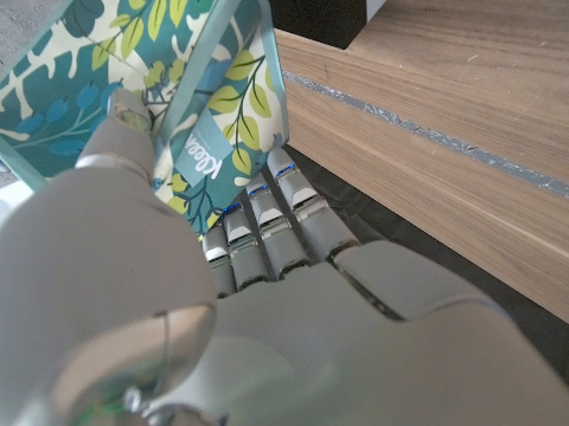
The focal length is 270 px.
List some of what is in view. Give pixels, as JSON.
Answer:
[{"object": "box", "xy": [172, 107]}]

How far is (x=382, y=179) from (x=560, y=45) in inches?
12.28

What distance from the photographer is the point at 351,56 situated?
327mm

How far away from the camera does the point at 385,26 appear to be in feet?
0.877

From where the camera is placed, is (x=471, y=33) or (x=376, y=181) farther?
(x=376, y=181)

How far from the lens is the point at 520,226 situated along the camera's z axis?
35.1 cm

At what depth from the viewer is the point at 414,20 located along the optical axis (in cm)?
24.5

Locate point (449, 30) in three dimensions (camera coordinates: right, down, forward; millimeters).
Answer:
(128, -133, 233)

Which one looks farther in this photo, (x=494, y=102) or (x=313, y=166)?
(x=313, y=166)

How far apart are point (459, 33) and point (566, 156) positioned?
128 mm

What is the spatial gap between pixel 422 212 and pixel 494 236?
0.108 meters

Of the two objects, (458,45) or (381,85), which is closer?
(458,45)

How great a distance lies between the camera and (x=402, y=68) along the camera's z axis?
11.44 inches

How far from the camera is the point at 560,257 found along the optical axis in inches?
13.65

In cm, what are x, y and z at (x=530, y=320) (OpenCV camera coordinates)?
(37.5, 15.4, 46.5)

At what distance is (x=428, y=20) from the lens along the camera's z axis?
0.238 m

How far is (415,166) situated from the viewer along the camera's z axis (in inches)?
15.85

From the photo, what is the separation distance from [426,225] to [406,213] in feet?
0.127
